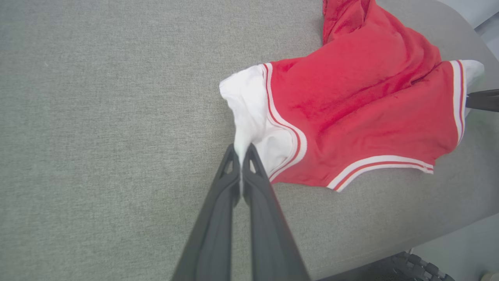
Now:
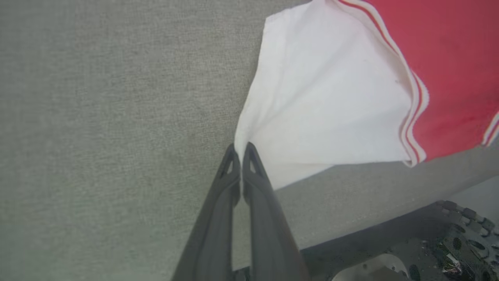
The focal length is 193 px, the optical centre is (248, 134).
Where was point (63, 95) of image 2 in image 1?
[56, 149]
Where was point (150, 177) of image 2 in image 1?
[116, 224]
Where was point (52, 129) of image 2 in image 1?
[41, 177]
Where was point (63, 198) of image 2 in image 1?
[40, 237]
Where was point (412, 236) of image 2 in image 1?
out of view
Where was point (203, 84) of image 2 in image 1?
[171, 148]
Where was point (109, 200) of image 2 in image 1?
[78, 241]
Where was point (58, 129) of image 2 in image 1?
[46, 177]
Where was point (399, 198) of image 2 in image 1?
[335, 255]
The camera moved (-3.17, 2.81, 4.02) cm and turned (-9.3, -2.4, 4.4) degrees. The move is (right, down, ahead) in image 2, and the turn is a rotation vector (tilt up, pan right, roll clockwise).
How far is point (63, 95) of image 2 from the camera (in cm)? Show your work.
Match in image 1: (56, 149)
Lens distortion: too large to triangulate
Estimated depth: about 13.6 cm
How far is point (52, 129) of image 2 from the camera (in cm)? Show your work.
Match in image 1: (41, 177)
Lens distortion: too large to triangulate
Estimated depth: about 13.2 cm
